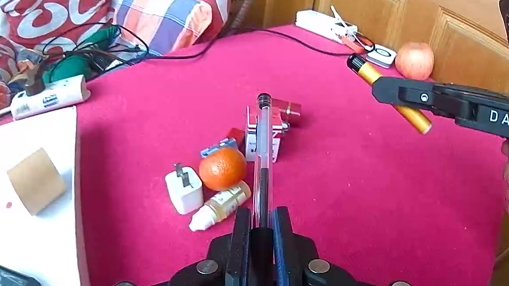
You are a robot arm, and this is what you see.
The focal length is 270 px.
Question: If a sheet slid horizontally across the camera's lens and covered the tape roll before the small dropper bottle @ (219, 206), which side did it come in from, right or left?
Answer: Left.

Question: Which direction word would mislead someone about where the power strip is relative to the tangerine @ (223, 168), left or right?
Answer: Left.

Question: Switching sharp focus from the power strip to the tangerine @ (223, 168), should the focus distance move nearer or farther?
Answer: Nearer.

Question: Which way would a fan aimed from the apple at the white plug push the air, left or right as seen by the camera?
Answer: Left.

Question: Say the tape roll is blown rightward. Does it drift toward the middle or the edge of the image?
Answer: The middle.

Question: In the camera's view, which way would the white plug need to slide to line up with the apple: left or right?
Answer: Right.

